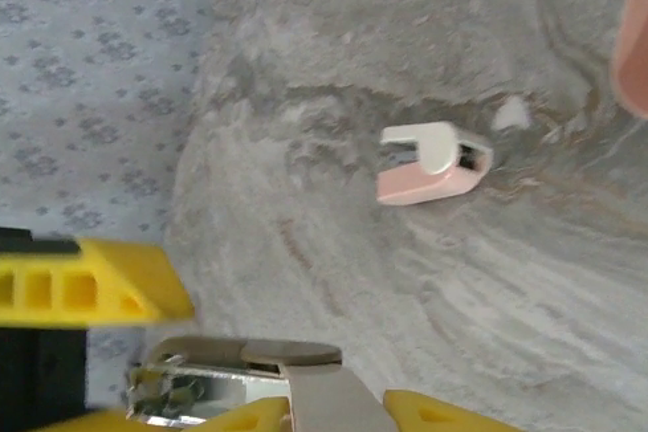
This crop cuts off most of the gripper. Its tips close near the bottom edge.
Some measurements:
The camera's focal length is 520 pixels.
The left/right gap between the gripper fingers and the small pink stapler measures 5.6 centimeters to the right.
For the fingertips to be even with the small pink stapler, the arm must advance 16.5 centimeters.
